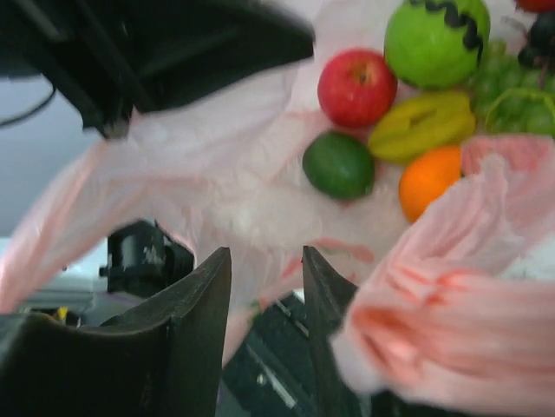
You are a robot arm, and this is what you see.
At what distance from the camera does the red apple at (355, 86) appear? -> Roughly 31.8cm from the viewpoint.
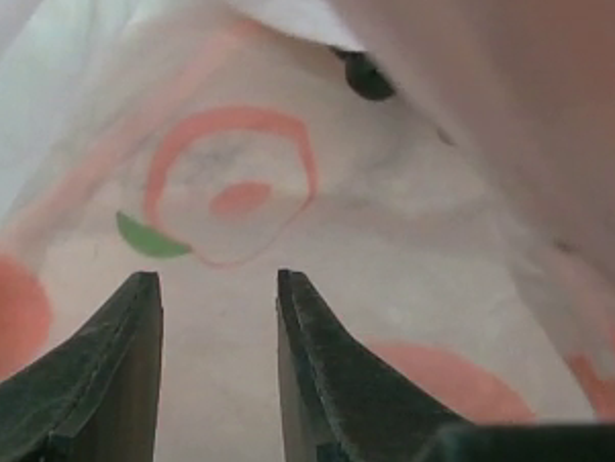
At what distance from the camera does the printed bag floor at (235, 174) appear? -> Roughly 27.9cm from the viewpoint.
